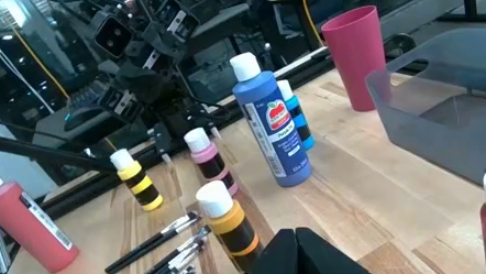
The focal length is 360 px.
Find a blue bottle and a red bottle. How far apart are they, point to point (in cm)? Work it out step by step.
Blue bottle: pixel (256, 91), depth ≈ 38.4 cm
Red bottle: pixel (12, 208), depth ≈ 46.1 cm
Gap in the image plane ≈ 34.7 cm
Depth gap = 46.1 − 38.4 = 7.7 cm
Total distance = √(gap in the image plane² + depth gap²) = √(34.7² + 7.7²) = 35.5 cm
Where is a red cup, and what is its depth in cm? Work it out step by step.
Pixel: (352, 30)
Opposite edges: (337, 69), (382, 52)
Size in the image = √((382 − 337)² + (69 − 52)²) = 48 px
Real size ≈ 6.4 cm
Distance = focal length × real size / size in the image = 360 × 6.4 / 48 = 48.0 cm
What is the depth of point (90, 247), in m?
0.536
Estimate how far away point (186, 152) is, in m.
0.698
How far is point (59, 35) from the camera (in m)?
3.320
